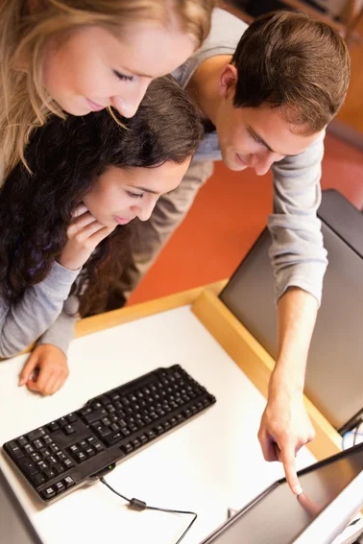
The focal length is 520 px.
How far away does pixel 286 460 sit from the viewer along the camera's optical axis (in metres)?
0.75

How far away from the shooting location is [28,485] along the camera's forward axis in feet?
2.29

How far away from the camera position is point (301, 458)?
0.96 m

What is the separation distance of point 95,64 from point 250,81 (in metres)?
0.43

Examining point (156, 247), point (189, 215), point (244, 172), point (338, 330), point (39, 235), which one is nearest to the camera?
point (39, 235)

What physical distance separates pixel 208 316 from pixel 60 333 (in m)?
0.35

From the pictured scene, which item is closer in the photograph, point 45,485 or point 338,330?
point 45,485

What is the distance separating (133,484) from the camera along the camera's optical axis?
30.3 inches

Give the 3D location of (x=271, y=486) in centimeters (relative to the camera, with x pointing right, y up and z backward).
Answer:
(13, -31, -74)

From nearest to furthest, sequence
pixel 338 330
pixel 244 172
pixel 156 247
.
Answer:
pixel 338 330
pixel 156 247
pixel 244 172

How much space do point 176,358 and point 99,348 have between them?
16cm

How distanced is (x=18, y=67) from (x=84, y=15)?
0.13 metres

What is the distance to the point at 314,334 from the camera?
3.34 feet

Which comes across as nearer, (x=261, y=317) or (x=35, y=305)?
(x=35, y=305)

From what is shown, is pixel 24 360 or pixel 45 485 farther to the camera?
pixel 24 360

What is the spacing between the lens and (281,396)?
866 mm

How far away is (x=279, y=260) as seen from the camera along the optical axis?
102 centimetres

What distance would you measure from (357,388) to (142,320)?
43 cm

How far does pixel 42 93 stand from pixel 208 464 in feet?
2.04

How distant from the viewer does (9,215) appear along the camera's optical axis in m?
0.79

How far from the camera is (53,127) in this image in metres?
0.72

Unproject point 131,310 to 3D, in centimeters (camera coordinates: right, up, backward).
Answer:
(-10, -8, -105)

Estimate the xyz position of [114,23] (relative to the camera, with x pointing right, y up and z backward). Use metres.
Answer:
(-0.06, 0.23, -0.48)
